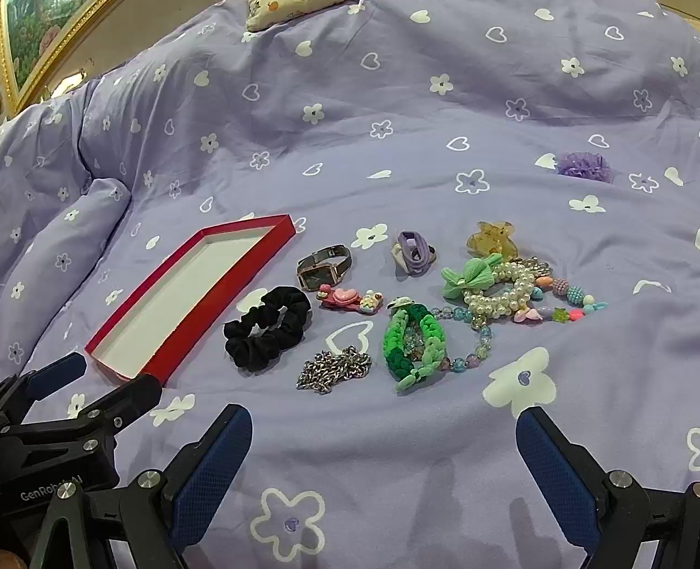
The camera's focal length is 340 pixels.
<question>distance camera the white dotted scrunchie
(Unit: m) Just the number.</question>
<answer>can't see any white dotted scrunchie</answer>
<question>Locate a purple pom scrunchie with one point.</question>
<answer>584,165</answer>
<question>Find the distance between the pink hair clip and the camera. (Unit: m) Just the number.</question>
<answer>0.282</answer>
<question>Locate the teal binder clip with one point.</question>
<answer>can't see any teal binder clip</answer>
